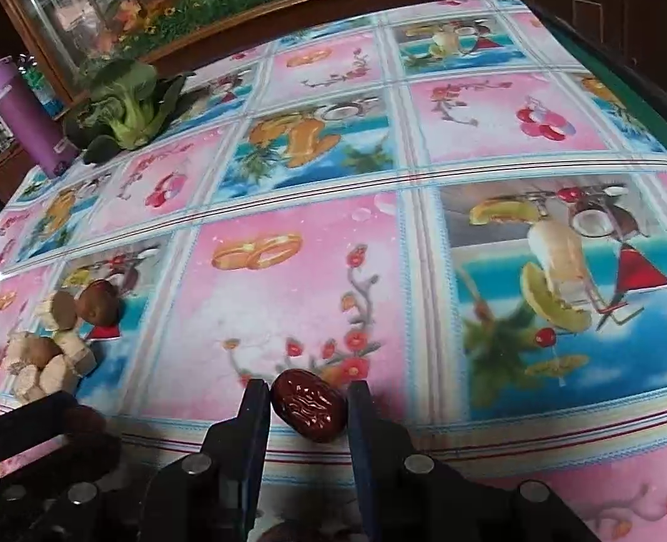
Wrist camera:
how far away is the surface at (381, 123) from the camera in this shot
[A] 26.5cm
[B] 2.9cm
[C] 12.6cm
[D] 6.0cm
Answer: A
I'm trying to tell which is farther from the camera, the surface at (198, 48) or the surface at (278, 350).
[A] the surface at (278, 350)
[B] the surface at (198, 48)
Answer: B
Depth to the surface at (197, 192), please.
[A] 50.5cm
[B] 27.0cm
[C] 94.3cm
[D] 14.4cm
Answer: B
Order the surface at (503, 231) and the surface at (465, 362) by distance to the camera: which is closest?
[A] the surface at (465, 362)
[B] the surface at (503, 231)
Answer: A
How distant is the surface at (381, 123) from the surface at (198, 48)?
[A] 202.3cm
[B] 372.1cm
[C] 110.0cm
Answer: C
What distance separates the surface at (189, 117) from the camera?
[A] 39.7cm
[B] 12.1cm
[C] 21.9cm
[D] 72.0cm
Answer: A
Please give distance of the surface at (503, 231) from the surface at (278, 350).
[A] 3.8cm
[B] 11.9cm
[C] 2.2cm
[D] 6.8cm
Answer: B
